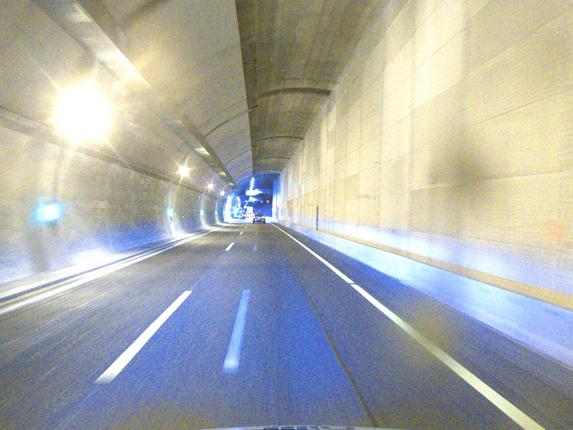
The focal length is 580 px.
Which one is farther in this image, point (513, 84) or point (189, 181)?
point (189, 181)

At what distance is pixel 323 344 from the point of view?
6660 mm

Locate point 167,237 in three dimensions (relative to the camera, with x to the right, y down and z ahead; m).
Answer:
(-6.46, 1.18, 31.20)

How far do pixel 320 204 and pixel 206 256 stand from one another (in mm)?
20150

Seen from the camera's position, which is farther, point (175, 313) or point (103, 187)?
point (103, 187)

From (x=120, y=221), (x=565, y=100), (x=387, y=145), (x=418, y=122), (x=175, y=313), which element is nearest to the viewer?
(x=565, y=100)

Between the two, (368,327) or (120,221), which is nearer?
(368,327)

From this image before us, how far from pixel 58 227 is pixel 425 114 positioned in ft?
32.3

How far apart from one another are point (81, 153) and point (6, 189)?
4539 millimetres

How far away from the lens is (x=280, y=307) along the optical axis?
9.38m

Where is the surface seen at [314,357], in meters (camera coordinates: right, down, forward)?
(0.29, 1.43, 6.11)

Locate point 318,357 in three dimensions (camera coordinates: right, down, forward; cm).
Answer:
(34, 142, 606)

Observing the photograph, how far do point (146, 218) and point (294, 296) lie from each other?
17965 millimetres

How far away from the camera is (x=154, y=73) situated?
17.4 meters

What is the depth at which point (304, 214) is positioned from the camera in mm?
51318

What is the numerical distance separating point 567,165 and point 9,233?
421 inches

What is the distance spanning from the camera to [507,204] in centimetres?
947

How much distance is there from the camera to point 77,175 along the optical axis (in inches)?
656

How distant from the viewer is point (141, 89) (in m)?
17.3

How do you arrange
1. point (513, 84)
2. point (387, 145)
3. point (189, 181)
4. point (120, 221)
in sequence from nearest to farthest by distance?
1. point (513, 84)
2. point (387, 145)
3. point (120, 221)
4. point (189, 181)

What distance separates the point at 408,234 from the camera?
15725 millimetres

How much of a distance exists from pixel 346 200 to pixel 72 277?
1608 cm

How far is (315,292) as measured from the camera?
11025 millimetres
